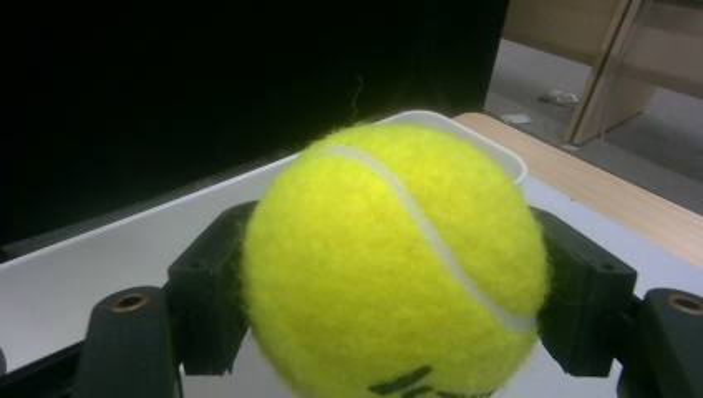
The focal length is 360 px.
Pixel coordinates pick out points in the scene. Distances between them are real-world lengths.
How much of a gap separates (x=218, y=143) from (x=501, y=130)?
91.8cm

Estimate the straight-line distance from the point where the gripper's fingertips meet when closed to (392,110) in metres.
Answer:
1.345

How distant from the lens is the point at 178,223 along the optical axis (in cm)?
19.4

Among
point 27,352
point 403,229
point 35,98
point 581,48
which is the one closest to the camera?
point 403,229

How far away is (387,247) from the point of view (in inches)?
1.98

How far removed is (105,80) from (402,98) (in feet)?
3.167

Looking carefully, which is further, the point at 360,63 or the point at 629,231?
the point at 360,63

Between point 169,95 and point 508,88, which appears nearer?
point 169,95

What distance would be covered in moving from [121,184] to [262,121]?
458mm

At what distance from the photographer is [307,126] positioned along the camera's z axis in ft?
4.177

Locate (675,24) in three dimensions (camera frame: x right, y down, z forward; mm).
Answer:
(1069, -575, 1183)

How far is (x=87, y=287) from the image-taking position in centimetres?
18.1

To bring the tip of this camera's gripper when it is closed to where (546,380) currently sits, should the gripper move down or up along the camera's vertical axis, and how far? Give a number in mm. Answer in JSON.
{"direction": "down", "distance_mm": 98}

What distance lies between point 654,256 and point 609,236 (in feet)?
0.101

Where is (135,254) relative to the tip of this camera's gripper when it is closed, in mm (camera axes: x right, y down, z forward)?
(-122, 23, 76)

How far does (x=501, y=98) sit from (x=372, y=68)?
1030 millimetres

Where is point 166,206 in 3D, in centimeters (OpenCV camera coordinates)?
(-9.6, 0.4, 18.8)

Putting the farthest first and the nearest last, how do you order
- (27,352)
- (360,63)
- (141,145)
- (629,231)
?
1. (360,63)
2. (141,145)
3. (629,231)
4. (27,352)

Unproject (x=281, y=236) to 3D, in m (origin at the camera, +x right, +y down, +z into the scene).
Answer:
(-0.011, 0.006, 0.057)

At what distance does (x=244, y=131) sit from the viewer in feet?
3.799

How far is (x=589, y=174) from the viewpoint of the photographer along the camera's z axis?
0.387 metres

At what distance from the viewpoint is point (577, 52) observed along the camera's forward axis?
4.661 ft

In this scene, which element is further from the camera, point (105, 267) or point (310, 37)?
point (310, 37)

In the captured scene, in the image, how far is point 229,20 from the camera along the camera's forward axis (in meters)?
0.927

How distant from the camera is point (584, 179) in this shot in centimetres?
38.0

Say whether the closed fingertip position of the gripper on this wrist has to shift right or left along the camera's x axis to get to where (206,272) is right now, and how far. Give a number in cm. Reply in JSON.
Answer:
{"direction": "left", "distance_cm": 3.1}

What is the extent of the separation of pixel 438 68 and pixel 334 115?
1.373ft
